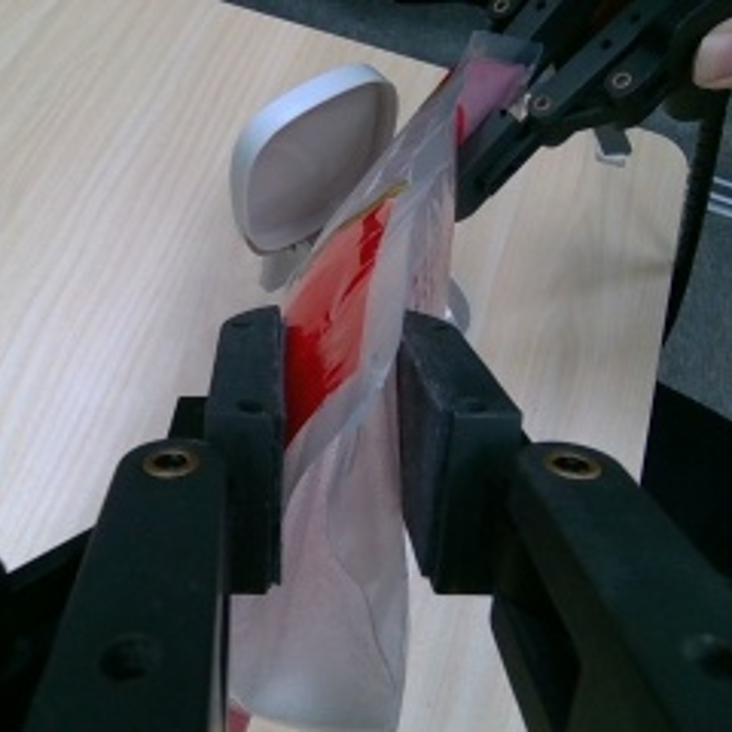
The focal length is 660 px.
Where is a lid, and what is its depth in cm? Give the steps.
Pixel: (309, 144)
Edge pixels: (241, 230), (370, 68)
Size in the image = √((370 − 241)² + (230 − 68)²) = 207 px
True size ≈ 7.8 cm
Distance from the camera = focal length × true size ÷ size in the image = 660 × 7.8 ÷ 207 = 24.9 cm
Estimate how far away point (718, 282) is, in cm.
114.1
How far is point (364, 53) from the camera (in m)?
0.490
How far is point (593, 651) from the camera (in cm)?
5.8
